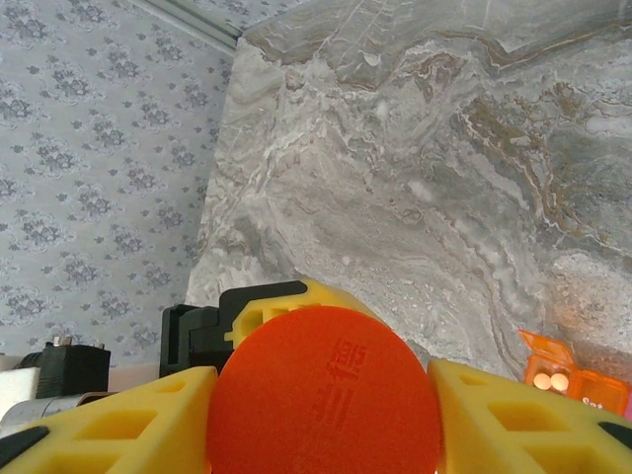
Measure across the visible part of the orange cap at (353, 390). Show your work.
Real size ≈ 4.6 cm
Endpoints: (213, 390), (433, 390)
Size in the image = 433 − 213 = 220 px
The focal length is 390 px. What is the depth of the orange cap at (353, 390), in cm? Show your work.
Depth = focal length × real size ÷ size in the image = 390 × 4.6 ÷ 220 = 8.2 cm
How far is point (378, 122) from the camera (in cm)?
43.0
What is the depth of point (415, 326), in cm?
36.3
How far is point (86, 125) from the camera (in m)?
0.609
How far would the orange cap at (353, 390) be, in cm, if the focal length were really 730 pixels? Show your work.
Depth = focal length × real size ÷ size in the image = 730 × 4.6 ÷ 220 = 15.3 cm
